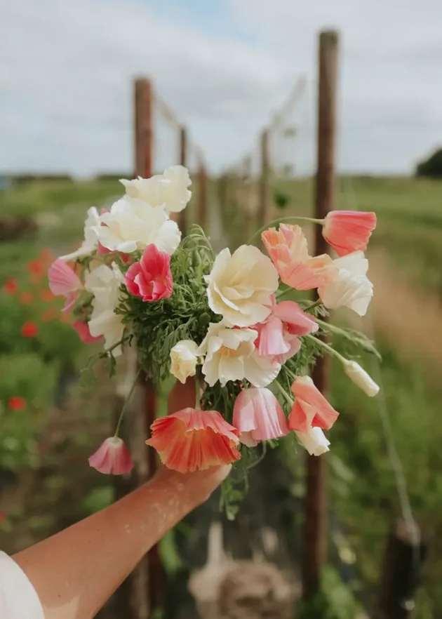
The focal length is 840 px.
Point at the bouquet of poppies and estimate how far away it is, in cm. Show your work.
Position in the image: (217, 323)
Edges: (79, 250), (374, 393)
Size in pixels = sqrt((374 - 79)^2 + (393 - 250)^2) = 328 px
Real size ≈ 25.8 cm
Distance from the camera = focal length * real size / size in pixels = 840 * 25.8 / 328 = 66.1 cm
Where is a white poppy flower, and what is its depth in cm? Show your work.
Position in the image: (105, 304)
Edges: (102, 264), (114, 356)
Size in pixels = sqrt((114 - 102)^2 + (356 - 264)^2) = 93 px
Real size ≈ 7.6 cm
Distance from the camera = focal length * real size / size in pixels = 840 * 7.6 / 93 = 68.6 cm
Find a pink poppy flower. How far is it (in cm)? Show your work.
Position in the image: (194, 440)
Edges: (146, 441), (238, 443)
Size in pixels = sqrt((238 - 146)^2 + (443 - 441)^2) = 92 px
Real size ≈ 6.9 cm
Distance from the camera = focal length * real size / size in pixels = 840 * 6.9 / 92 = 63.0 cm
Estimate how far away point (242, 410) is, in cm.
63.7
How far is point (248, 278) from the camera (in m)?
0.645
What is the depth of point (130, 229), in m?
0.663
